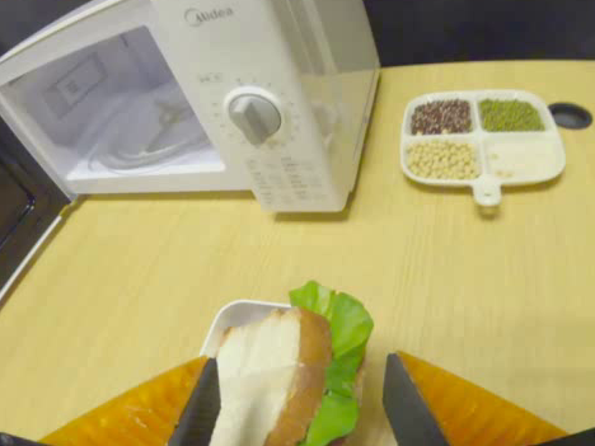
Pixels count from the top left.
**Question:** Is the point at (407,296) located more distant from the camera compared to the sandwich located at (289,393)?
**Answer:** yep

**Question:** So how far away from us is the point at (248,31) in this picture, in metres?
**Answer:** About 0.222 m from the camera.

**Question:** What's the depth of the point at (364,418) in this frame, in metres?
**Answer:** 0.222 m, roughly.

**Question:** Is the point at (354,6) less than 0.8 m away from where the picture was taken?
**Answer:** yep

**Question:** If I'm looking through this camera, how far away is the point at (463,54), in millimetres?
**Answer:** Looks like 570 mm.

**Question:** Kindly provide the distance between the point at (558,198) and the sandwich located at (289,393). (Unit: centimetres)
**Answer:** I'd say 28.2 cm.

